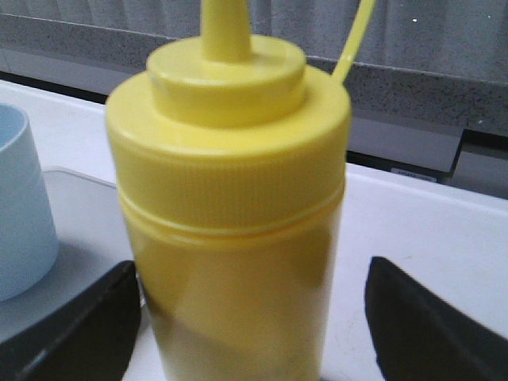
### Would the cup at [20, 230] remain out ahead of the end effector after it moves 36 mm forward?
yes

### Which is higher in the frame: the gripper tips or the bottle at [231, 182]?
In the frame, the bottle at [231, 182] appears higher than the gripper tips.

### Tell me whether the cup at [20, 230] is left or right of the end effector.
Left, that's it.

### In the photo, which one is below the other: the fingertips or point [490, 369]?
Point [490, 369] appears below the fingertips in the photo.

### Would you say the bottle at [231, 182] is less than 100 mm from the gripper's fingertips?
yes

